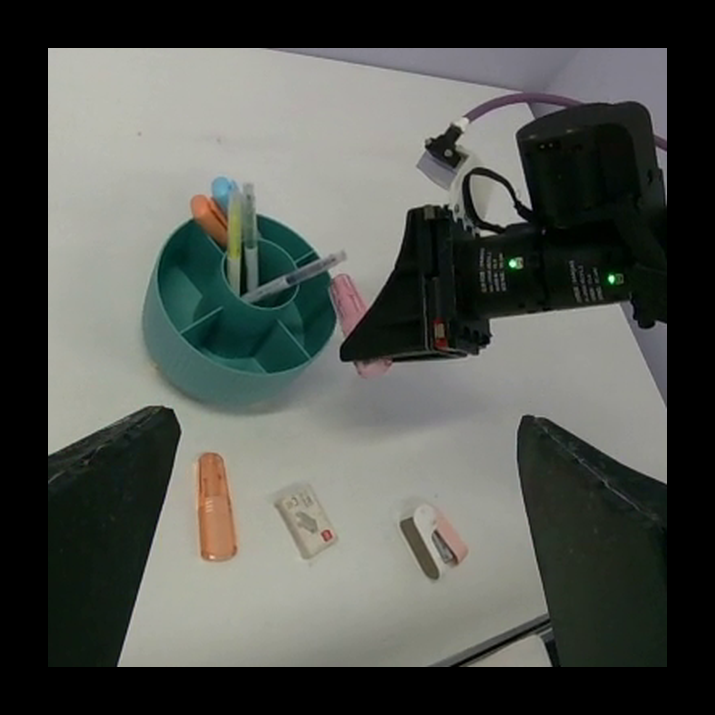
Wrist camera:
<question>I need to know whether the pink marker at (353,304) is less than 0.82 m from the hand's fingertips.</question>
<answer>Yes</answer>
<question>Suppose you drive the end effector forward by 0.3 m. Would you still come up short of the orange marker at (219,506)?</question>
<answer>No</answer>
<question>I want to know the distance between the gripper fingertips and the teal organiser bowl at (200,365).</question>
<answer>0.339 m</answer>
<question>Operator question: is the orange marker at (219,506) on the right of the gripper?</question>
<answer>No</answer>
